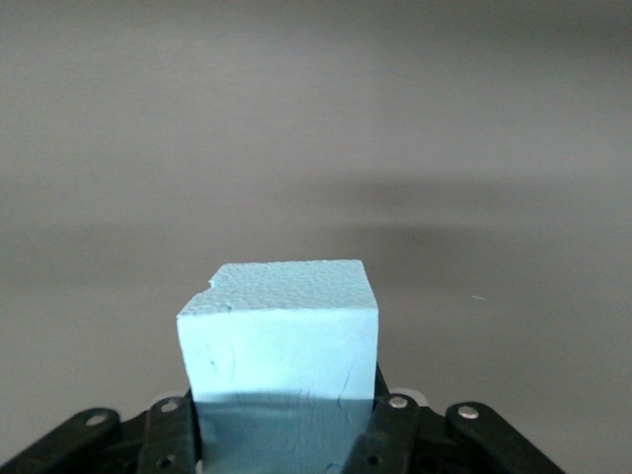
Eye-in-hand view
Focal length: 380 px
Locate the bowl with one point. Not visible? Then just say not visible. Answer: not visible
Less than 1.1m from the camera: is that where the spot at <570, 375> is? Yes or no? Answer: yes
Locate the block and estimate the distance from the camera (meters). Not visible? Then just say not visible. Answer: <280, 330>, 0.109m
